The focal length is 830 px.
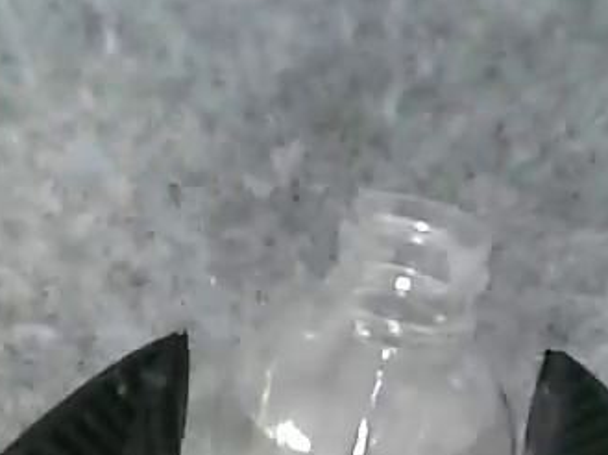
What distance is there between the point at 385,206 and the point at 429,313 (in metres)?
0.018

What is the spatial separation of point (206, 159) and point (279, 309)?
1.03 inches

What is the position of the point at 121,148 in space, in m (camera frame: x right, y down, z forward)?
(-0.027, -0.011, 0.121)

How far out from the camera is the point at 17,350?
0.133 meters

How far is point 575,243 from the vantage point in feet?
0.425

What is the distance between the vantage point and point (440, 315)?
0.417 ft

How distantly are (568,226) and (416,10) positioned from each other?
0.041 meters

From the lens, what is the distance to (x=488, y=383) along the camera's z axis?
0.131m

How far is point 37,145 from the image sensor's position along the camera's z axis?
0.121m

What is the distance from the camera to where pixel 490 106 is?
0.396ft

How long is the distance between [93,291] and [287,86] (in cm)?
4.4

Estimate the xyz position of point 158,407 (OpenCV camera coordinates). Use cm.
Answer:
(-2.0, 2.4, 11.3)

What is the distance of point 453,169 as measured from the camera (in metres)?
0.124

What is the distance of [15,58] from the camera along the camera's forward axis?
11.6 cm
